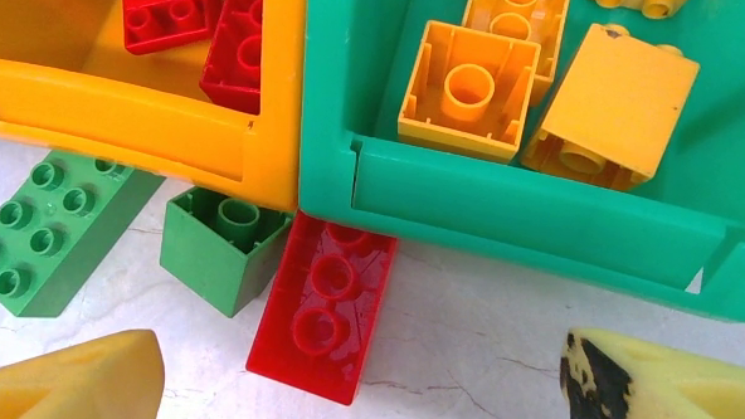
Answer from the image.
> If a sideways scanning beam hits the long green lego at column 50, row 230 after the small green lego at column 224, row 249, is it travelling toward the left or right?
left
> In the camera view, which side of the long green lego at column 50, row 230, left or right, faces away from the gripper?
left
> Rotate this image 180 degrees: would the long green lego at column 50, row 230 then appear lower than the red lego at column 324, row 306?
yes
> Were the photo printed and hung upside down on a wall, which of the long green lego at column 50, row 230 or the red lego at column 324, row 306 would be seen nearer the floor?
the long green lego
